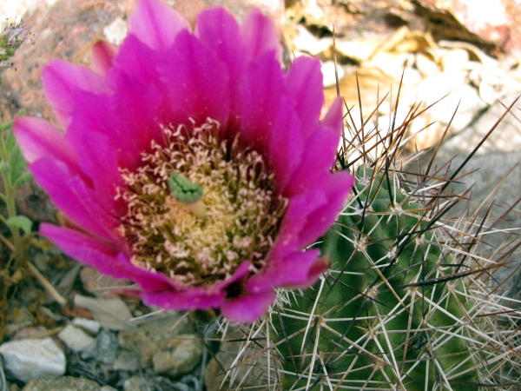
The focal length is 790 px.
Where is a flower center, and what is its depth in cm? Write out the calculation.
Position in the image: (200, 207)
Edge pixels: (116, 196), (285, 210)
Apparent size = sqrt((285 - 116)**2 + (210 - 196)**2) = 170 px
Physical size ~ 4.3 cm
Distance from the camera = focal length * physical size / apparent size = 790 * 4.3 / 170 = 20.0 cm
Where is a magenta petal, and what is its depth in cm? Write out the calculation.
Position in the image: (102, 256)
Edge pixels: (42, 227), (170, 288)
Apparent size = sqrt((170 - 42)**2 + (288 - 227)**2) = 142 px
Physical size ~ 3.0 cm
Distance from the camera = focal length * physical size / apparent size = 790 * 3.0 / 142 = 16.7 cm
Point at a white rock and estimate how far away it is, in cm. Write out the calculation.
Position in the image: (75, 338)
Edge pixels: (60, 331), (93, 346)
Apparent size = sqrt((93 - 60)**2 + (346 - 331)**2) = 36 px
Physical size ~ 1.3 cm
Distance from the camera = focal length * physical size / apparent size = 790 * 1.3 / 36 = 28.5 cm
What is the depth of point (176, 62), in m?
0.185
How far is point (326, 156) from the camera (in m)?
0.169
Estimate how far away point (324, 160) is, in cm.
16.9
